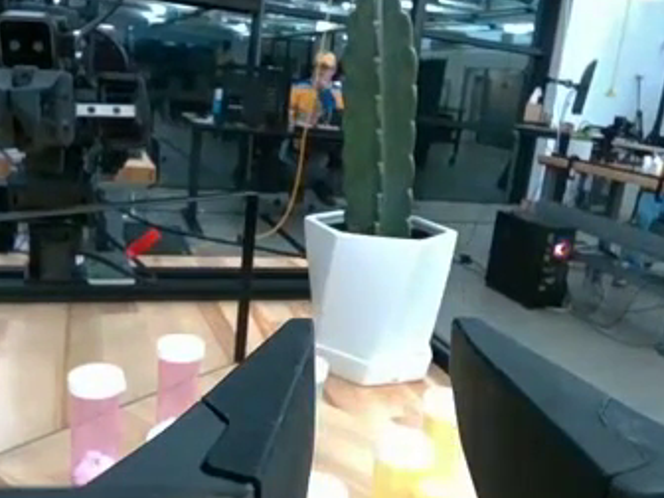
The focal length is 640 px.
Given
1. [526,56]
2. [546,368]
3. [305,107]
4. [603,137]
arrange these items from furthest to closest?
[526,56]
[305,107]
[603,137]
[546,368]

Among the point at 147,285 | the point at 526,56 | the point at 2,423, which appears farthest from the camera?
the point at 526,56

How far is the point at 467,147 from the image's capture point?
5041 mm

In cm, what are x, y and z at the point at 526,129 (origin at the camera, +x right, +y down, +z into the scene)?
(127.1, -78.2, 416.9)

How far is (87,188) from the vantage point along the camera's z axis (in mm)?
657

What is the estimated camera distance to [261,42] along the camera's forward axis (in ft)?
14.366

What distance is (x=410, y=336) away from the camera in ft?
1.934

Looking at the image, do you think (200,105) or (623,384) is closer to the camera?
(623,384)

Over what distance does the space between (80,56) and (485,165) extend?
188.22 inches

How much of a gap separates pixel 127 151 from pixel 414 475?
0.386m

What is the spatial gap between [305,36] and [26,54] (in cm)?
416.8

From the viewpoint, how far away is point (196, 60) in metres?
4.167

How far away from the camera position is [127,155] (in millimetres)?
552

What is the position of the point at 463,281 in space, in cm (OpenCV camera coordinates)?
(79.8, 19.6, 389.9)

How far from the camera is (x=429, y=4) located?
4.822m

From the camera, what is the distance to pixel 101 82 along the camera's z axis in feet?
1.788

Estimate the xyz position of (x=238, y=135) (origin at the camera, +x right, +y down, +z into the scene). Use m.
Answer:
(-0.620, -0.752, 4.234)

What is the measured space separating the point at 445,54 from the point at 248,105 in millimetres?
1695

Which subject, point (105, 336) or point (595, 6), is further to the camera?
point (595, 6)

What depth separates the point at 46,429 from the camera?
455 mm

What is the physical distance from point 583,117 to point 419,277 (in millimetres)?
4324

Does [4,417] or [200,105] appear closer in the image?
[4,417]

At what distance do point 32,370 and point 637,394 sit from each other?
268.9 cm
